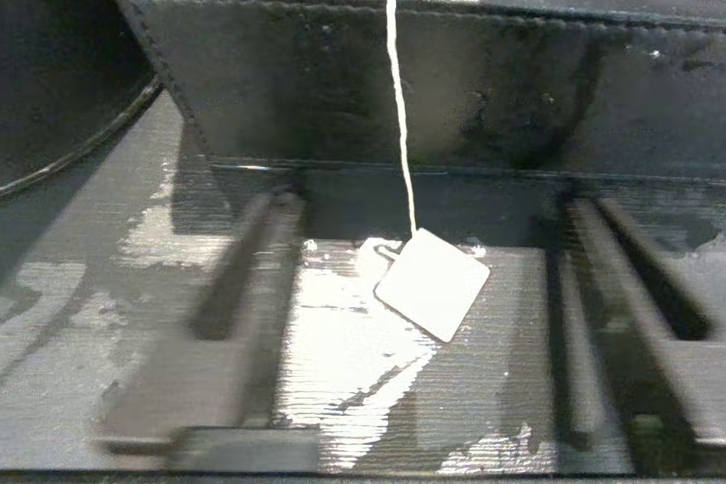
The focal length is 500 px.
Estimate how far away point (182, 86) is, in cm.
9.7
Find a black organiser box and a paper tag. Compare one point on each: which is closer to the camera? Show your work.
Black organiser box: at (576, 75), depth ≈ 9.4 cm
Paper tag: at (430, 287), depth ≈ 12.1 cm
Depths: 9.4 < 12.1
Answer: black organiser box
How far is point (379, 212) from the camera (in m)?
0.12
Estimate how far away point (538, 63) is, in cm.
9.1
